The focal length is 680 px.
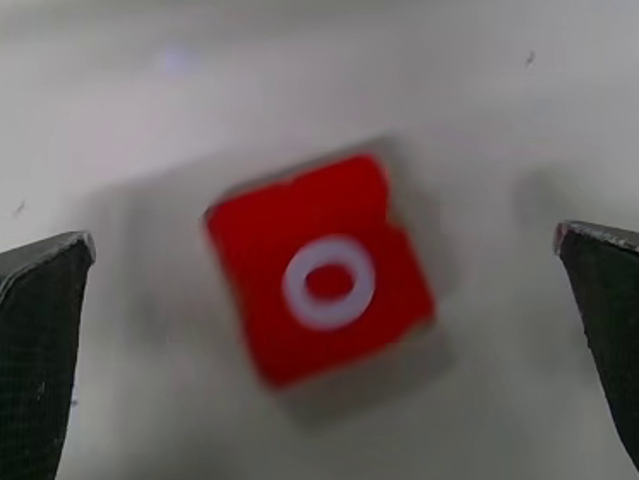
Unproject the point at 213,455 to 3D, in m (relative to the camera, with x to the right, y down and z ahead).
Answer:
(-0.018, 0.037, 0.116)

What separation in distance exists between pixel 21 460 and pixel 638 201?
4.80 inches

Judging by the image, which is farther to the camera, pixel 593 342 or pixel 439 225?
pixel 439 225

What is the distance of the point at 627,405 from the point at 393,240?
0.142 ft

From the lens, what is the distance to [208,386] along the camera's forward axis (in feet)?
0.385

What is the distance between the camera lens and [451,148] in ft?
0.440

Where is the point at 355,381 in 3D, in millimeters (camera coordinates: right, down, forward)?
(6, 25, 122)

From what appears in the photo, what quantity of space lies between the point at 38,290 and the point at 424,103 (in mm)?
84

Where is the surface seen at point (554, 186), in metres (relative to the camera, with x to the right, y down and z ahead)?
(0.046, -0.011, 0.137)

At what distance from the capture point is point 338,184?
0.118 meters

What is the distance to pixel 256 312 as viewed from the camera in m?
0.112

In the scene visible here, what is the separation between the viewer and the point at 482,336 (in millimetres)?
126

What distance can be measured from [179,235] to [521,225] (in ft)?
0.215

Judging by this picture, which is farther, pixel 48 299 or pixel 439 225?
pixel 439 225

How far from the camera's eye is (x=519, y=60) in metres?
0.140

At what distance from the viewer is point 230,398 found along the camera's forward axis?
118 millimetres

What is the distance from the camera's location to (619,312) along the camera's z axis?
9.0 centimetres

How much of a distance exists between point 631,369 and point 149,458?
75 millimetres

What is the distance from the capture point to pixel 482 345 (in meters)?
0.126

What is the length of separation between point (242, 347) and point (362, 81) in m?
0.057

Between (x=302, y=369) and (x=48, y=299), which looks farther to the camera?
(x=302, y=369)
